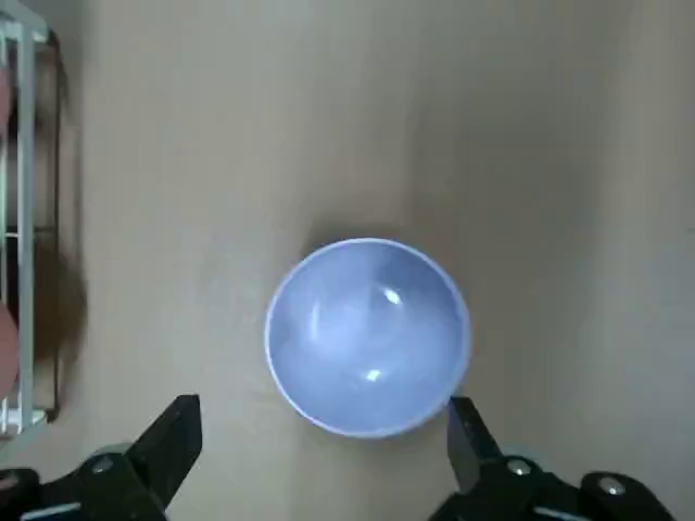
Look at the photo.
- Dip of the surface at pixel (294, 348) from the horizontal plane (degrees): 51 deg
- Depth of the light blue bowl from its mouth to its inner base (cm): 3.9 centimeters
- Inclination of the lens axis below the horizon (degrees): 86 deg
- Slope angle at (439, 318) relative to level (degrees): 52 deg
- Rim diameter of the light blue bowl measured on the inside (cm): 12.9 centimeters
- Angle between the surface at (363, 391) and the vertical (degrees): 46 deg
